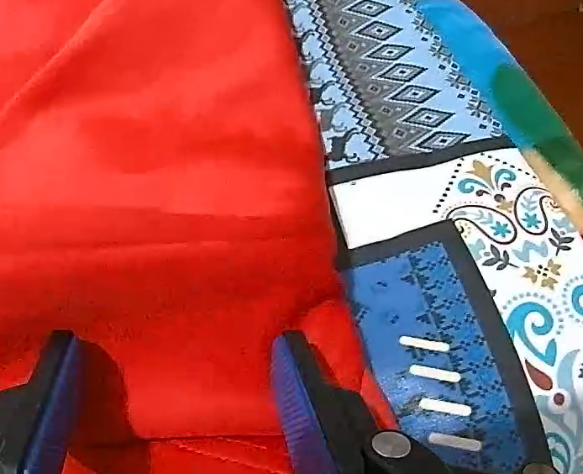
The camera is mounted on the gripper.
**Question:** More than 500 mm between the camera and pixel (565, 34)?
(A) No (B) Yes
**Answer:** (B) Yes

**Question:** Is pixel (290, 13) more in the foreground than pixel (189, 94)?
(A) Yes (B) No
**Answer:** (B) No

**Question:** Not the pixel distance, the real one: how far is pixel (199, 260) from pixel (538, 422)?
(A) 102 mm (B) 47 mm
**Answer:** (A) 102 mm

**Question:** At what distance from the camera does pixel (538, 422) appear?
(A) 124 mm (B) 178 mm (C) 86 mm
**Answer:** (A) 124 mm

**Question:** Please report the distance between the lens and pixel (433, 360).
(A) 79 mm (B) 141 mm
**Answer:** (B) 141 mm

**Question:** Let me know the depth of pixel (85, 312).
(A) 77 mm (B) 116 mm
**Answer:** (B) 116 mm

**Question:** If I'm looking through this camera, how far away is pixel (199, 260)?
(A) 197 mm (B) 125 mm
**Answer:** (B) 125 mm

